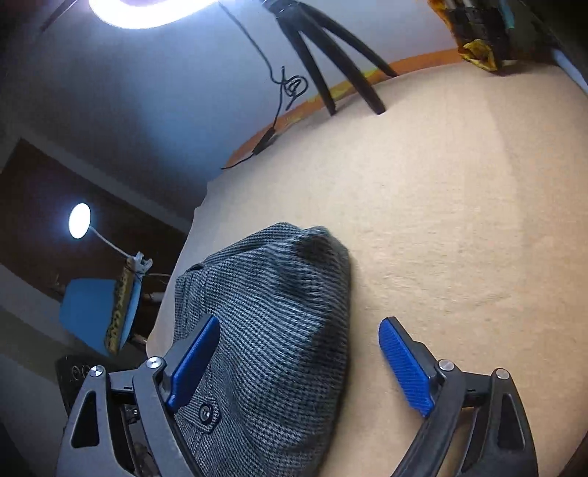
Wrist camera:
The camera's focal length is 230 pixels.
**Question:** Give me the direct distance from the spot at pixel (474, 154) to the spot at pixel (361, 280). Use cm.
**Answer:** 11.6

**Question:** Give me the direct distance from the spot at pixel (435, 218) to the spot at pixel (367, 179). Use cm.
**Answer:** 6.8

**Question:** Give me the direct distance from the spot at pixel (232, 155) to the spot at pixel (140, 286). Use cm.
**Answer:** 55.9

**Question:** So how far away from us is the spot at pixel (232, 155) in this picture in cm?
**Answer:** 56.2

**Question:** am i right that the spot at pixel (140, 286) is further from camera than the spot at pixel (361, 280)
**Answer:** Yes.

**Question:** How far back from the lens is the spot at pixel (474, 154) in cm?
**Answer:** 10.3

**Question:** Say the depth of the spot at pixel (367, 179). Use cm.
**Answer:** 16.4

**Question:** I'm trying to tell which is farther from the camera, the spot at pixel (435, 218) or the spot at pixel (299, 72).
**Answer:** spot at pixel (299, 72)

